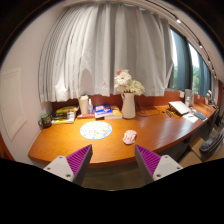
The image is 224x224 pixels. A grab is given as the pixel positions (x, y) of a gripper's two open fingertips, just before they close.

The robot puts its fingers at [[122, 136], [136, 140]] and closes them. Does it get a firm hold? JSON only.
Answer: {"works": true}

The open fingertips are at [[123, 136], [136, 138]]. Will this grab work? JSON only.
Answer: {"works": true}

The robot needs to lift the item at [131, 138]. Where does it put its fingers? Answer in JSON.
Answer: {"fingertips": [[122, 136], [136, 140]]}

